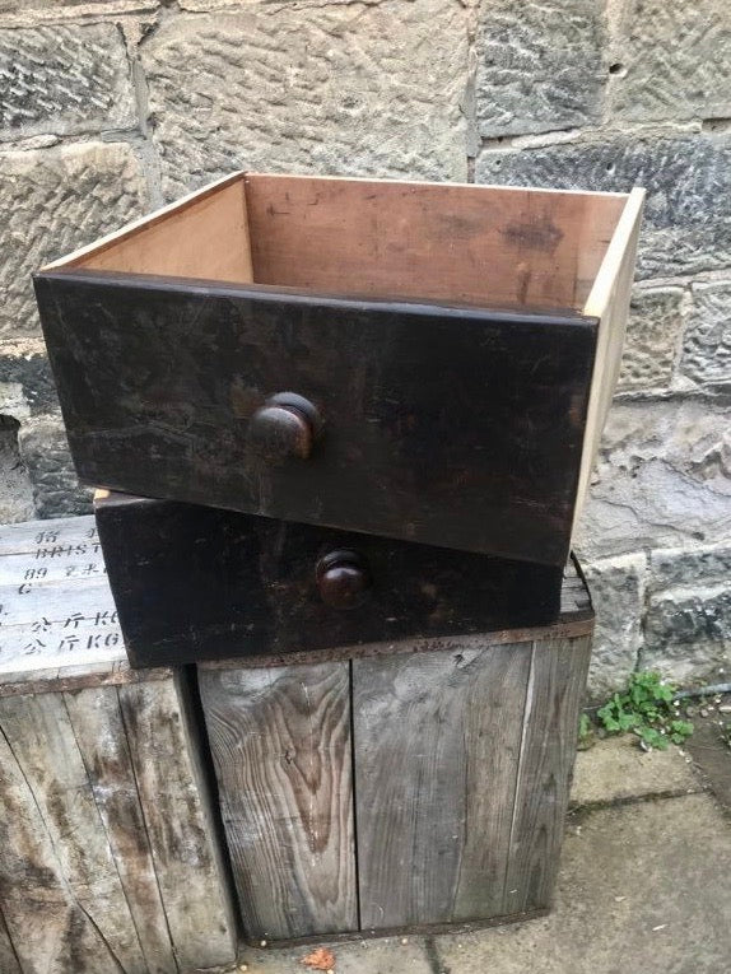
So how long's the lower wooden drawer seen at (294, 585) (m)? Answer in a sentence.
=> In real life, the lower wooden drawer seen at (294, 585) is about 0.48 m long.
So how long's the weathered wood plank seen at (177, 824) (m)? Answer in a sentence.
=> In real life, the weathered wood plank seen at (177, 824) is about 0.34 m long.
